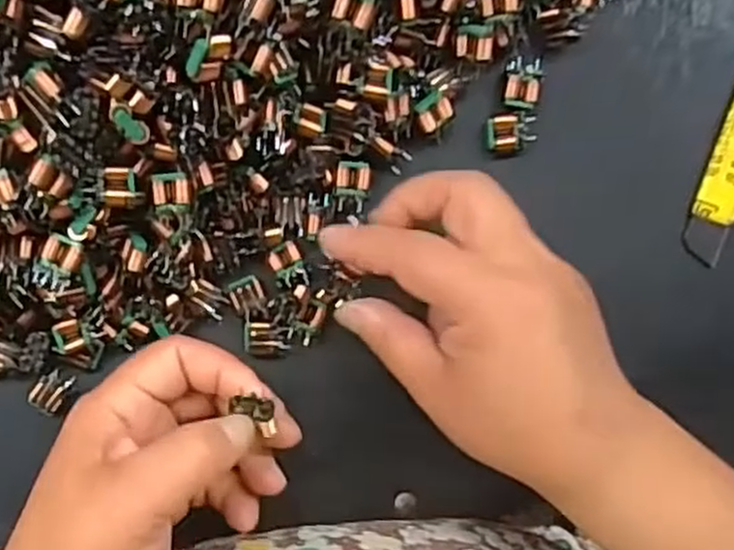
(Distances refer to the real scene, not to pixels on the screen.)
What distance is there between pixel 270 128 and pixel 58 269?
0.095m

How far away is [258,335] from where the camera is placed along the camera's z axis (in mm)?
328

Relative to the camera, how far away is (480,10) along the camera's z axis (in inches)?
13.01

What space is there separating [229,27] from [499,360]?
145 millimetres

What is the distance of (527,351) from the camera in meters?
0.274

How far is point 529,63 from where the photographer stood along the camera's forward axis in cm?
34.9

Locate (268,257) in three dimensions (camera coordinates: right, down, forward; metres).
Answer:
(-0.044, -0.006, 0.326)

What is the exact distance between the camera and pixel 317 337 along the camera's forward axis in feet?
1.110

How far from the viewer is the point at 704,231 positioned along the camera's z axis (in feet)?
1.211

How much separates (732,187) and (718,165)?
1.1cm

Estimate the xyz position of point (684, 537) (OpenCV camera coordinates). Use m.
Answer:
(0.111, 0.097, 0.291)

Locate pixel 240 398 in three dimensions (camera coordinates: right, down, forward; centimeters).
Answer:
(-4.7, 4.5, 26.8)

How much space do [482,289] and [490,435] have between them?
0.054m

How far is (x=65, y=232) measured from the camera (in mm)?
274

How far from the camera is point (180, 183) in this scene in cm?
28.2

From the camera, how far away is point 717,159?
1.213ft
